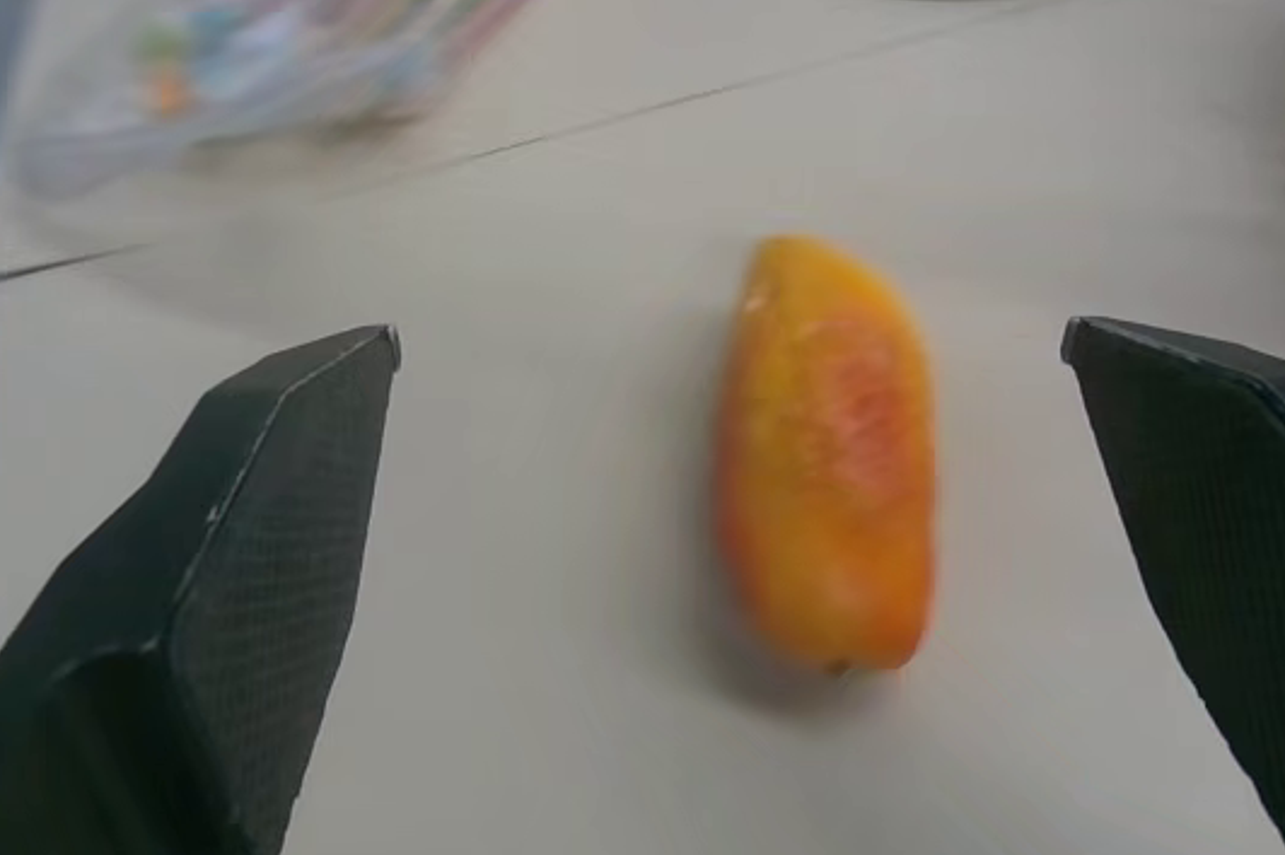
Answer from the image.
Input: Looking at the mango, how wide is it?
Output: 5.4 cm
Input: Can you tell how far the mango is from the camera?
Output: 22.8 cm
